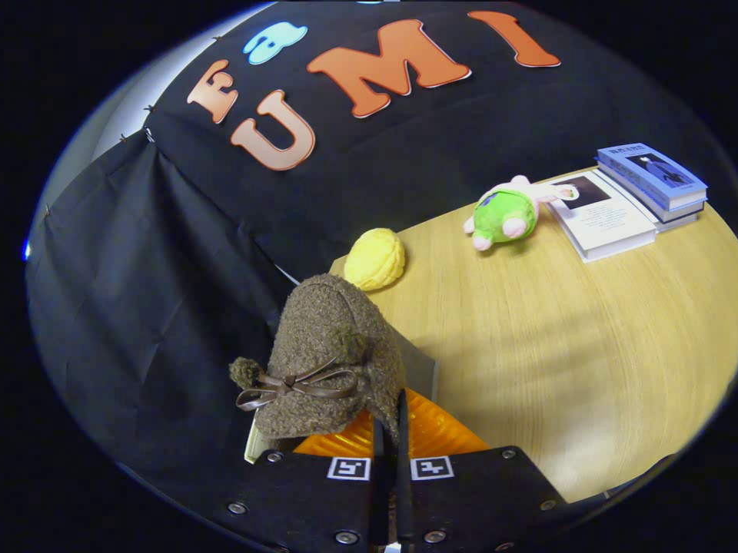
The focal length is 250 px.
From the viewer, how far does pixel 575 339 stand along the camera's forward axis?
0.256m

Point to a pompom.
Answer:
(244, 372)

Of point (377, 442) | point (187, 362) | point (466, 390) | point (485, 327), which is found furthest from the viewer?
point (187, 362)

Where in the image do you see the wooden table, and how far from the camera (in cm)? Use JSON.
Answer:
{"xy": [585, 361], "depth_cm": 22.4}

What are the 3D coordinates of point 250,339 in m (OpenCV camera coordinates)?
(-0.504, 0.292, 0.947)

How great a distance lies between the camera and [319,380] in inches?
4.37

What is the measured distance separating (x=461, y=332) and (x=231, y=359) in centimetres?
86.3

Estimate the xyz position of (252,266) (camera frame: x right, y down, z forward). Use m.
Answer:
(-0.506, -0.055, 1.014)

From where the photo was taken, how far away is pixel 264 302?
1.050 metres

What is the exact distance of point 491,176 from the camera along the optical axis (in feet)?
2.017

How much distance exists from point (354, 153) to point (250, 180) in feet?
1.430

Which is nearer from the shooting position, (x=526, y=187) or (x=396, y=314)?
(x=526, y=187)

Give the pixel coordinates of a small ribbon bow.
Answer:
[293,386]

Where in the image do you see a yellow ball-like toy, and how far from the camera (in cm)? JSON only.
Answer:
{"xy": [374, 259], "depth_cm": 57.8}

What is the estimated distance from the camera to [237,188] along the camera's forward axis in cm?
86.0

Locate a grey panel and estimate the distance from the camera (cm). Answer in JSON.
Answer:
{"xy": [420, 369], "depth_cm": 32.8}

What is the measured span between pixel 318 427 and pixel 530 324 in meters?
0.358

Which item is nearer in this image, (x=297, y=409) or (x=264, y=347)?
(x=297, y=409)

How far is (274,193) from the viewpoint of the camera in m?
0.864

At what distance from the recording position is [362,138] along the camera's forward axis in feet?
2.073

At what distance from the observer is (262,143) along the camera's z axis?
0.701 meters

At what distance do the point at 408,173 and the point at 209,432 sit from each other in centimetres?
124.6

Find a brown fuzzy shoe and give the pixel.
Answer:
(324, 361)
